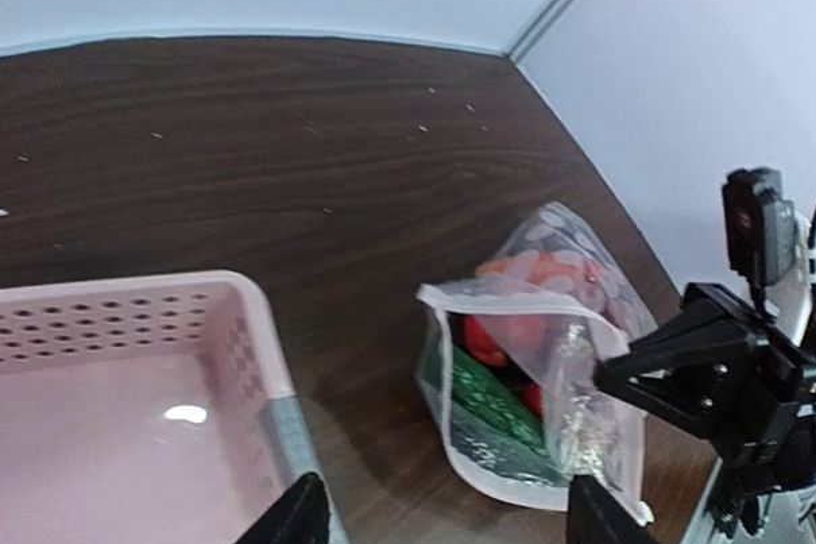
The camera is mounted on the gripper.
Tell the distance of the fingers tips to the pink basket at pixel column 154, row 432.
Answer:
The pink basket is located 20.2 centimetres from the end effector's fingertips.
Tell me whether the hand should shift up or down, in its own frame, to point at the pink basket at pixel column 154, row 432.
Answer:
In gripper coordinates, the vertical direction toward the pink basket at pixel column 154, row 432 is down.
